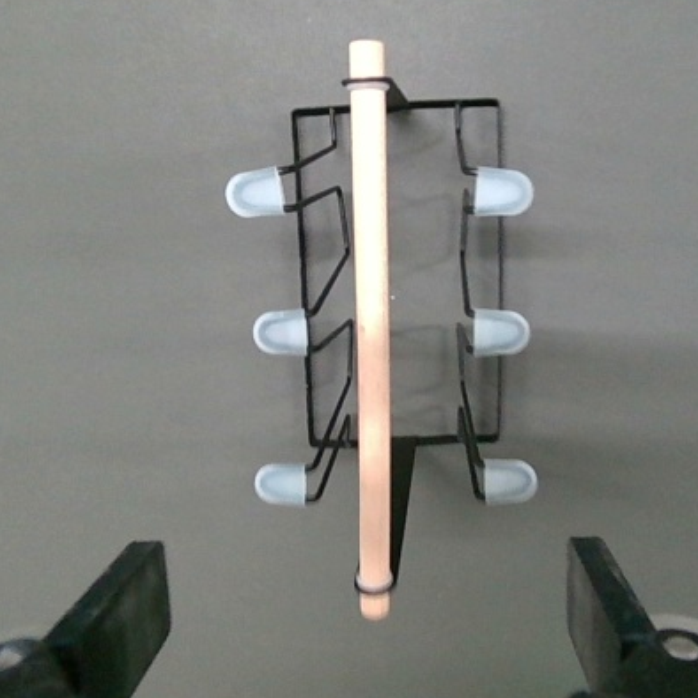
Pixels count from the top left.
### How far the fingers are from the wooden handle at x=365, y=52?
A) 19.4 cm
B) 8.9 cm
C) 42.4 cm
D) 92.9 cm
A

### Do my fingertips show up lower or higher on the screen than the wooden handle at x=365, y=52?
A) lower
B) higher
A

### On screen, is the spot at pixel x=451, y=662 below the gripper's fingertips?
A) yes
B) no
A

